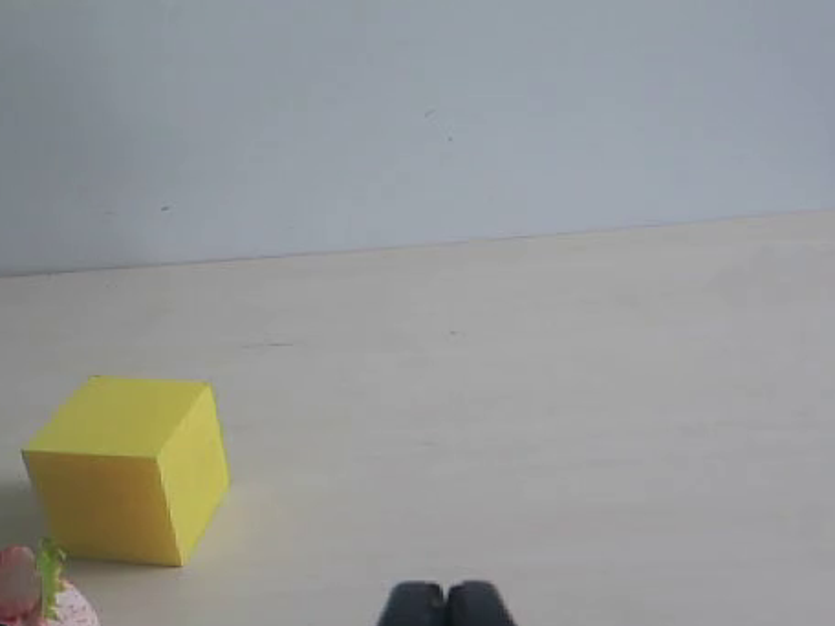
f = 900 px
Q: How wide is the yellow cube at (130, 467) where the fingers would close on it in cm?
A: ~8.8 centimeters.
